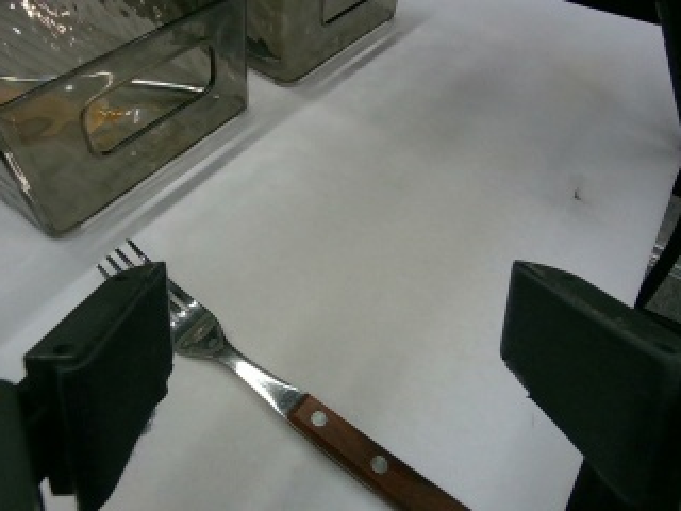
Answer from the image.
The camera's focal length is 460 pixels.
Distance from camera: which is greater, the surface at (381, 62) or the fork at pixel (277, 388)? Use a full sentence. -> Looking at the surface at (381, 62) and the fork at pixel (277, 388), the one further back is the surface at (381, 62).
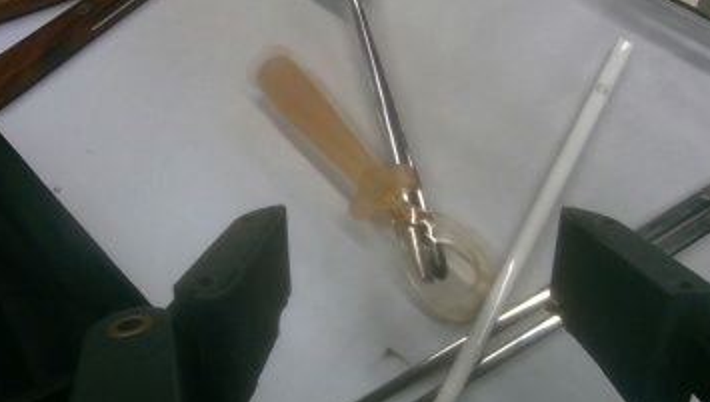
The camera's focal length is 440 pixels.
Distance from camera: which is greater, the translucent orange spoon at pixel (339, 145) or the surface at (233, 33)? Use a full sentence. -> Looking at the translucent orange spoon at pixel (339, 145) and the surface at (233, 33), the one further back is the surface at (233, 33).
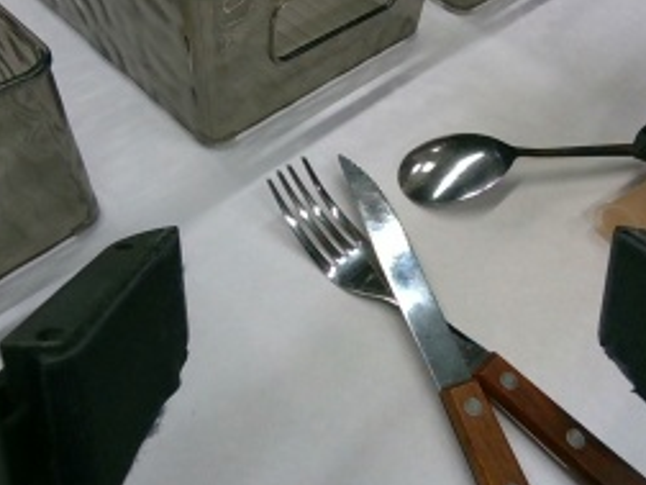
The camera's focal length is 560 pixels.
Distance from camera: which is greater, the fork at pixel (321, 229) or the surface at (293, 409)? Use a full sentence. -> Looking at the fork at pixel (321, 229) and the surface at (293, 409), the one further back is the fork at pixel (321, 229).
